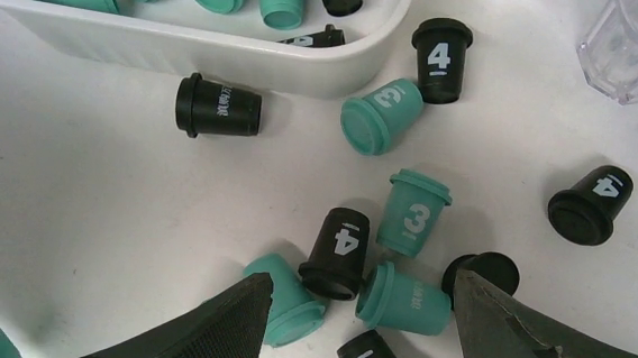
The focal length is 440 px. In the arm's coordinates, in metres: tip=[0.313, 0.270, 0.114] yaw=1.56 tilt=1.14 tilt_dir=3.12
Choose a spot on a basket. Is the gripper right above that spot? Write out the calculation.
Basket: at (225, 44)
Spot straight below the gripper: (351, 312)
Gap right in the image: about -0.060 m
Gap up in the image: about 0.122 m
Image right, in the arm's axes = (cos(yaw), sin(yaw)) = (cos(1.56), sin(1.56)) = (0.011, 1.000)
Image up, in the arm's axes = (-sin(yaw), cos(yaw)) = (-1.000, 0.011)
Move = gap right * image right + gap up * image up = -0.060 * (0.011, 1.000) + 0.122 * (-1.000, 0.011) = (-0.123, -0.059) m
New position = tip + move = (0.313, 0.270) + (-0.123, -0.059) = (0.190, 0.211) m
Length of the move = sqrt((-0.123)^2 + (-0.059)^2) = 0.136 m
Lined up (within 0.02 m)? 0.136 >= 0.02, so no
